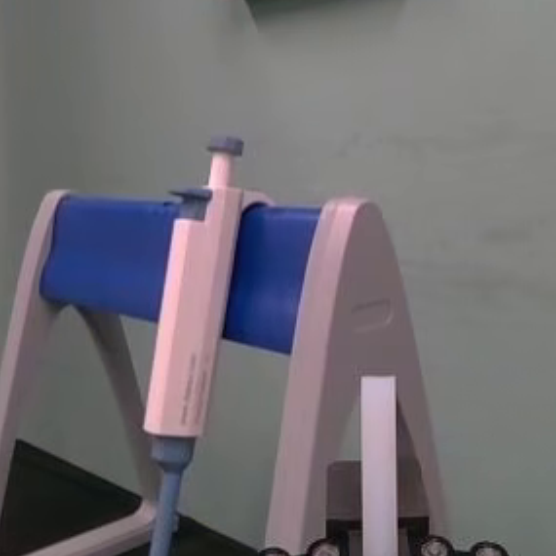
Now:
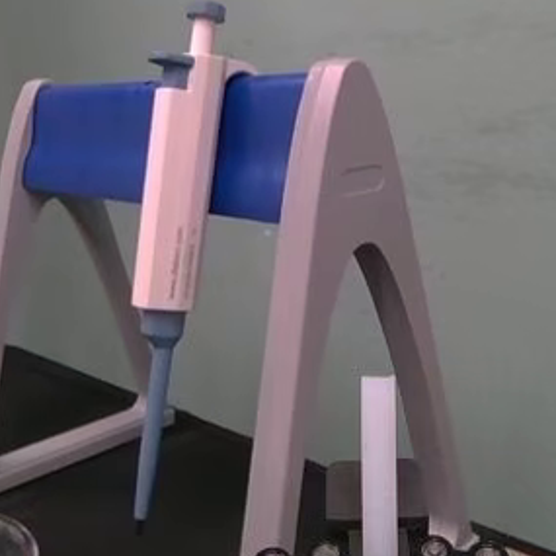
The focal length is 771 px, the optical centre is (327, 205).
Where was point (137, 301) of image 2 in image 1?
[149, 426]
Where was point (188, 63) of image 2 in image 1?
[206, 196]
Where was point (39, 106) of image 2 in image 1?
[60, 217]
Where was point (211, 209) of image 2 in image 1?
[224, 335]
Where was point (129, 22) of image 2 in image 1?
[146, 117]
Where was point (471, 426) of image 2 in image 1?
[477, 534]
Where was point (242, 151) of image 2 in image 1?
[256, 280]
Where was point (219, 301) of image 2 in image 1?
[225, 395]
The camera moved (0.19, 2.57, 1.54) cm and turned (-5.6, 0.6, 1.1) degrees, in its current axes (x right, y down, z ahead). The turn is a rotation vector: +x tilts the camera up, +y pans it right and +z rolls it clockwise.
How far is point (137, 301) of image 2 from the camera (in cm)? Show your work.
Match in image 1: (149, 426)
Lens distortion: small
With the camera's turn undone = (149, 426) rotated by (5.6, -0.6, -1.1) degrees = (148, 350)
Shift in y = 350 - 301 = 49 px
Pixels from centre = 350 - 205 = 145 px
Depth = (focal length × move down - pixels from centre × move ahead) / shift = (771 × 2.57 - 145 × 1.54) / 49 = (1981.47 - 223.3) / 49 = 1758.17 / 49 = 35.9 cm
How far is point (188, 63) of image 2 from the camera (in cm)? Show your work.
Match in image 1: (206, 196)
Lens distortion: small
With the camera's turn undone = (206, 196) rotated by (5.6, -0.6, -1.1) degrees = (196, 123)
Shift in y = 123 - 63 = 60 px
Pixels from centre = 123 - 205 = -82 px
Depth = (focal length × move down - pixels from centre × move ahead) / shift = (771 × 2.57 - (-82) × 1.54) / 60 = (1981.47 - (-126.28)) / 60 = 2107.75 / 60 = 35.1 cm
